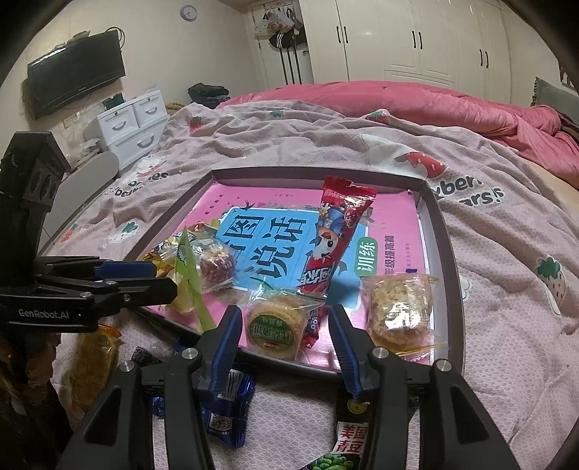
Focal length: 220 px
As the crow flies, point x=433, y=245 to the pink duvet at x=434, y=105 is 22.9 in.
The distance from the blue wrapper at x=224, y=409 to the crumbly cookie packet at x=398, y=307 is 4.8 in.
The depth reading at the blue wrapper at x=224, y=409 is 4.1 in.
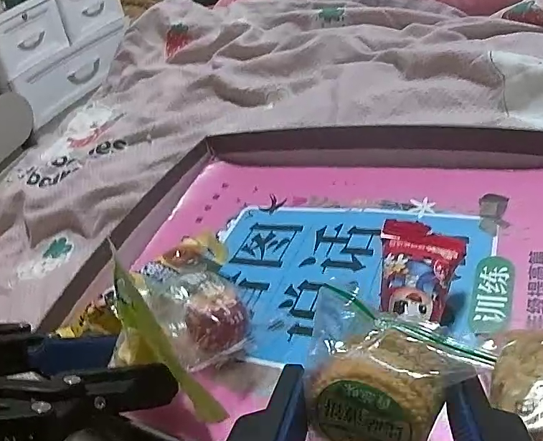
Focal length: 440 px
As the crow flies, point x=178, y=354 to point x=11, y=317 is 8.1 in.
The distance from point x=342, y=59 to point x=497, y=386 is 16.5 in.
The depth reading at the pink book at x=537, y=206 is 8.5 in.
